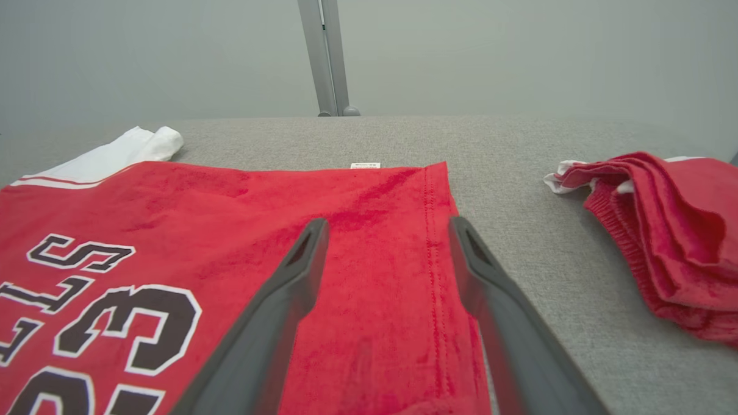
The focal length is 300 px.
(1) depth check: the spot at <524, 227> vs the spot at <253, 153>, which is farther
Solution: That's the spot at <253, 153>.
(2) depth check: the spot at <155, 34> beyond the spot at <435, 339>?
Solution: Yes
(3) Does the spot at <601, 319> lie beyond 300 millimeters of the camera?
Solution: No
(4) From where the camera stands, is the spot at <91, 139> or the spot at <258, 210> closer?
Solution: The spot at <258, 210> is closest.
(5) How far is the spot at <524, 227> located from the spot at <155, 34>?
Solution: Just about 818 millimeters.
